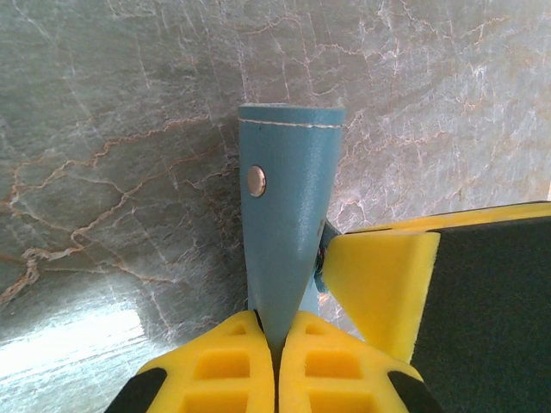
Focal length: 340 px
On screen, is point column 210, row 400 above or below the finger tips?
below
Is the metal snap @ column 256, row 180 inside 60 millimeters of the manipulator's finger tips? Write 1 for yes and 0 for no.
1
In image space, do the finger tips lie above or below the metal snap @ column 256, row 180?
below
